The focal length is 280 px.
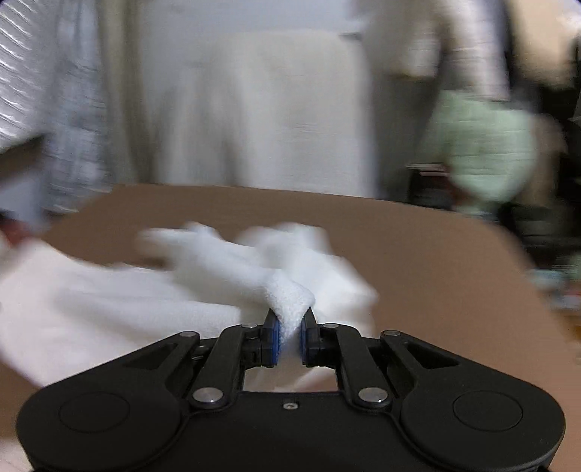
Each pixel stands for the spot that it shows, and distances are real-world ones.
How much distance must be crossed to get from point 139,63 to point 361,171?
1349 mm

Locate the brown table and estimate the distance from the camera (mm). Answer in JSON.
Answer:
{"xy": [425, 253], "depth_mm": 596}

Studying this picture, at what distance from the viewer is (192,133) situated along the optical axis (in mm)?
1092

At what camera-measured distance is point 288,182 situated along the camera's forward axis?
3.423ft

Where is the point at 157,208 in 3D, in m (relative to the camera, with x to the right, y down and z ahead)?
(-0.377, -0.080, 0.735)

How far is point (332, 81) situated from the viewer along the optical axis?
3.093 ft

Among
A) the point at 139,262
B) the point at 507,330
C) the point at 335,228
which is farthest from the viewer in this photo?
the point at 335,228

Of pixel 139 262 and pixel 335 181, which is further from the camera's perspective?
pixel 335 181

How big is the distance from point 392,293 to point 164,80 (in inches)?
61.57

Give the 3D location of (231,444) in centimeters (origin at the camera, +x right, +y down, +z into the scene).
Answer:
(-1.1, 3.8, 4.1)

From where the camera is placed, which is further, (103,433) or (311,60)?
(311,60)

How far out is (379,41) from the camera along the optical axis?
3.332 ft

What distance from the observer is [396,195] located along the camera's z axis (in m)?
1.187

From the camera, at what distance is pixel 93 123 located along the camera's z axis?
1.049m

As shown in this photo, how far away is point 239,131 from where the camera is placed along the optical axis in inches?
38.77

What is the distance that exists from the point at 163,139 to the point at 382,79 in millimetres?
991

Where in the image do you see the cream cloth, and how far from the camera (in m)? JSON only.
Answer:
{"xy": [275, 114], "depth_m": 0.970}

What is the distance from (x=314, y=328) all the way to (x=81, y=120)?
1465mm

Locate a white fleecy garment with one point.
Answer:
(143,302)

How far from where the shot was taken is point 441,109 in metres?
0.921
